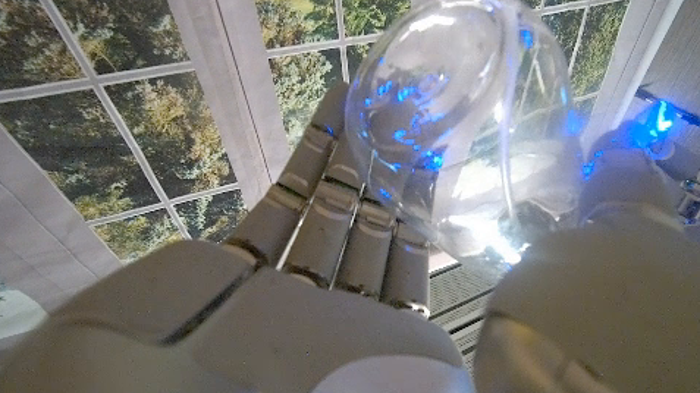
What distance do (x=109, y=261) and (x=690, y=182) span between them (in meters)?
0.79

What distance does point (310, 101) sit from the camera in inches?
22.36

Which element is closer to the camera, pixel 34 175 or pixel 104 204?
pixel 34 175

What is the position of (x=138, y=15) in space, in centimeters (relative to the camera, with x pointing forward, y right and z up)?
(44.1, -25.2, 20.2)

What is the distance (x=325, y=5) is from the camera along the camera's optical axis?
0.49 metres

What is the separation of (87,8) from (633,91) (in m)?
1.08

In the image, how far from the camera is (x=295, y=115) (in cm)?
57.4

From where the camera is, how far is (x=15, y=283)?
1.974 feet

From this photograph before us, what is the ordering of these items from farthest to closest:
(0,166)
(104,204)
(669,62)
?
(669,62) > (104,204) > (0,166)

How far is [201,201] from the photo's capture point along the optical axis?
61.6 centimetres

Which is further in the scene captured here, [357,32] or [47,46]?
[357,32]

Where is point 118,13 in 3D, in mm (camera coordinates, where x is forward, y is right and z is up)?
(435, -271, 199)

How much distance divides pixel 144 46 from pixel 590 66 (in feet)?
2.84

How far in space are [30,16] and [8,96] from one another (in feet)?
0.32

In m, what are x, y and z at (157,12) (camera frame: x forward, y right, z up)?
(0.444, -0.232, 0.208)

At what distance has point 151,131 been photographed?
52.4cm

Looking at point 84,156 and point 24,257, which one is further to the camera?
point 24,257

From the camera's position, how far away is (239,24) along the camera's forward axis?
0.48 meters

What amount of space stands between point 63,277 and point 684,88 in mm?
2300

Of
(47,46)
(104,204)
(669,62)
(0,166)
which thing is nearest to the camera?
(47,46)

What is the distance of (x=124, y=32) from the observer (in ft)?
1.46

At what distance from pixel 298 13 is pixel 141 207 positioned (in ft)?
1.27

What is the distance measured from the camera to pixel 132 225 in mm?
603
